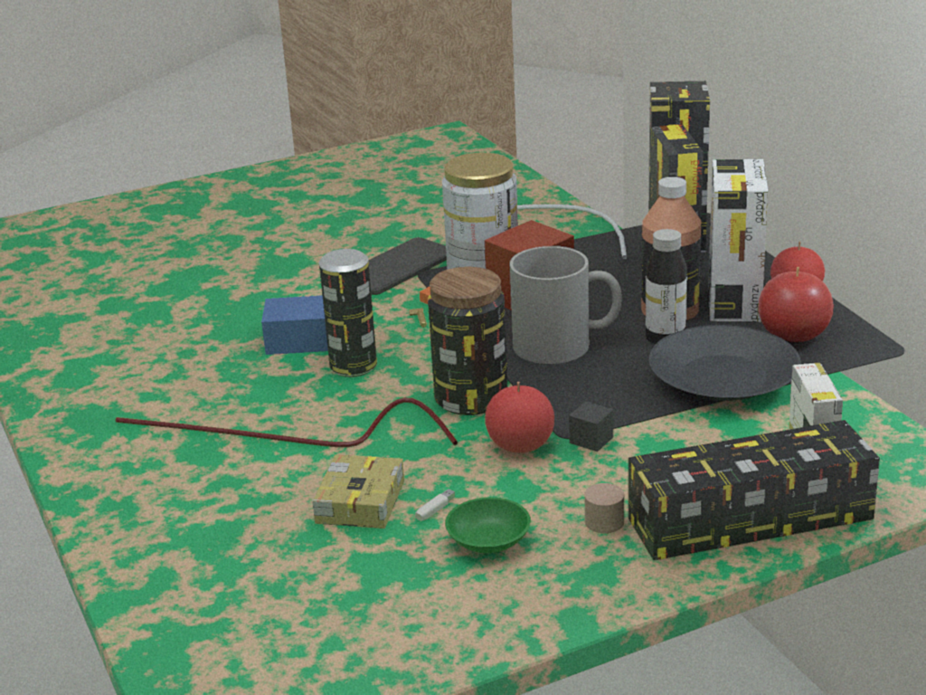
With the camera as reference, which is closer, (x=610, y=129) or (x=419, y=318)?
(x=419, y=318)

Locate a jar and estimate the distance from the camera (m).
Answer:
[467,338], 1.528 m

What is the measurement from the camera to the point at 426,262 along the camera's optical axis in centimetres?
189.5

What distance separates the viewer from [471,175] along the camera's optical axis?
1.784 metres

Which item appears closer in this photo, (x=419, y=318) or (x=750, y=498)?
(x=750, y=498)

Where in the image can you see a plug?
(434, 505)

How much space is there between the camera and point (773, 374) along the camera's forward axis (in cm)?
160.4

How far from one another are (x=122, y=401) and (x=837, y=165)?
100.4 cm

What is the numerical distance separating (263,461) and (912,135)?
92.4 cm

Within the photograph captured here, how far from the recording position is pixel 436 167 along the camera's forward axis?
7.222 feet

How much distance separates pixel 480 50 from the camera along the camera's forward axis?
146.61 inches

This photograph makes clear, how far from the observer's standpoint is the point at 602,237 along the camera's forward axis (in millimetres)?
1953

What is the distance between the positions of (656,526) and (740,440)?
0.126 meters

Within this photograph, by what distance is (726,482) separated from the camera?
132.2 centimetres

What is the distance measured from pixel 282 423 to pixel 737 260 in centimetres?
53.8

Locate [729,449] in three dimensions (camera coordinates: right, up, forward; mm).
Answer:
(241, -92, 1370)

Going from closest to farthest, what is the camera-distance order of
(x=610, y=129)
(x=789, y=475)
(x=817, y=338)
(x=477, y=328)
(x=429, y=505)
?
1. (x=789, y=475)
2. (x=429, y=505)
3. (x=477, y=328)
4. (x=817, y=338)
5. (x=610, y=129)

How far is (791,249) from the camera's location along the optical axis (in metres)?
1.761

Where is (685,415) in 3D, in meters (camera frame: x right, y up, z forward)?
(0.228, -0.070, 1.556)
